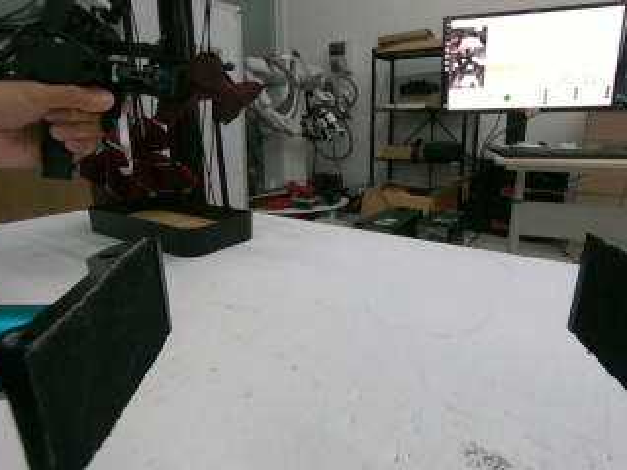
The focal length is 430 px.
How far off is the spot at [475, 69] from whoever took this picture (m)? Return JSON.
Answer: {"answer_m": 1.62}
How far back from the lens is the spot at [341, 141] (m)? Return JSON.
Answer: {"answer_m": 3.56}
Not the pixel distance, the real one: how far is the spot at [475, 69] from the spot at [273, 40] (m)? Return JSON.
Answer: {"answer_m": 2.31}
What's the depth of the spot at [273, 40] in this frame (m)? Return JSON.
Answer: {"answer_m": 3.49}
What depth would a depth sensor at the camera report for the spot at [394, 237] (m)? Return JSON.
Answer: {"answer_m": 0.49}
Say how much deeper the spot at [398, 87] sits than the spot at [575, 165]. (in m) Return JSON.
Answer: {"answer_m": 1.99}
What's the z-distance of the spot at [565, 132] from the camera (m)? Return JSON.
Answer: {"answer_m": 2.70}
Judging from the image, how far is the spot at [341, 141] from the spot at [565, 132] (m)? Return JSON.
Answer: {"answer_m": 1.64}
